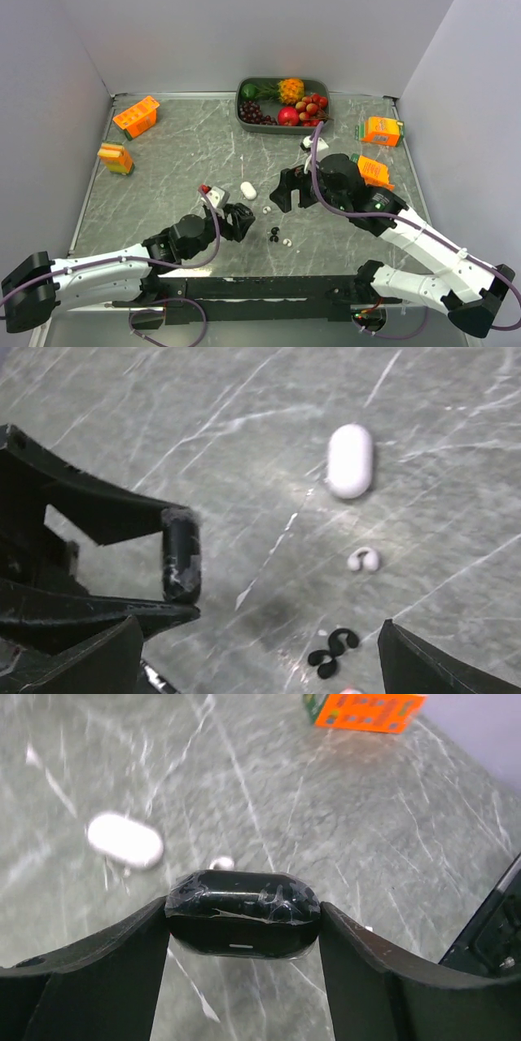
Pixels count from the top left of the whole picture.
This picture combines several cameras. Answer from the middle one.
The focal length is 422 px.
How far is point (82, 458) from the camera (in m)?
0.513
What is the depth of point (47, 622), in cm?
20.6
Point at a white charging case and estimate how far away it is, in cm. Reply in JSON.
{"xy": [350, 460], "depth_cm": 37.2}
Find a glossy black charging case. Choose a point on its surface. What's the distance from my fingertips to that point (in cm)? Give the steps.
Where the fingertips would meet: pixel (257, 632), depth ≈ 14.9 cm
Glossy black charging case: pixel (180, 554), depth ≈ 25.3 cm
Ahead = object depth − fingertip depth = 25.3 − 14.9 = 10.4 cm
Right of the fingertips ≈ -5.0 cm
Down from the fingertips ≈ -3.3 cm
Straight-line distance = √(ahead² + right² + down²) = √(10.4² + (-5.0)² + (-3.3)²) = 12.0 cm
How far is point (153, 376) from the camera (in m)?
0.490
